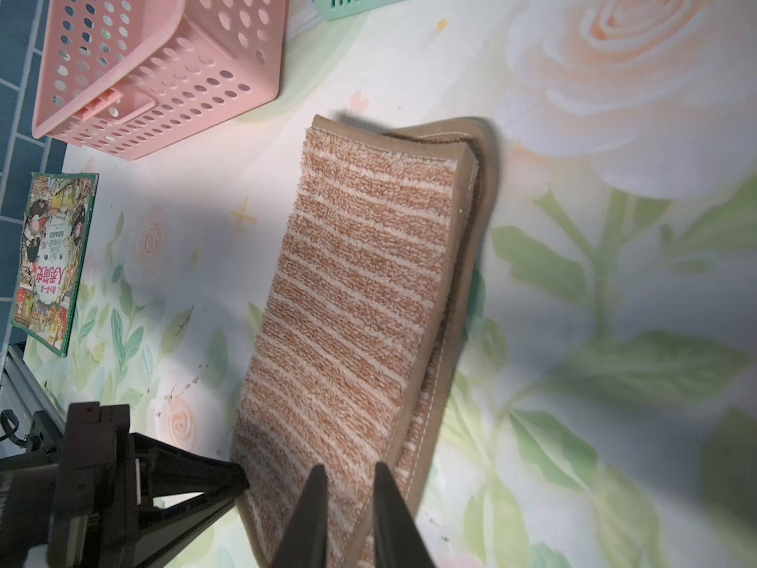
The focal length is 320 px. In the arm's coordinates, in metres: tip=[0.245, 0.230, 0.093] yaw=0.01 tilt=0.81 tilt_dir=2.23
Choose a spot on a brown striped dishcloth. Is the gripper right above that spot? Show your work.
Brown striped dishcloth: pixel (351, 368)
Where the gripper would land: (427, 423)
Gap right in the picture ≈ -0.042 m
Gap up in the picture ≈ 0.024 m
Picture right, in the arm's axes = (cos(yaw), sin(yaw)) = (cos(0.01), sin(0.01)) = (1.000, 0.010)
Picture up, in the arm's axes = (-sin(yaw), cos(yaw)) = (-0.010, 1.000)
Move = gap right × picture right + gap up × picture up = -0.042 × (1.000, 0.010) + 0.024 × (-0.010, 1.000) = (-0.042, 0.024) m
New position = tip + move = (0.245, 0.230) + (-0.042, 0.024) = (0.203, 0.254) m
Distance to move = √((-0.042)² + 0.024²) = 0.048 m
Lined up (within 0.02 m)? 0.048 ≥ 0.02, so no
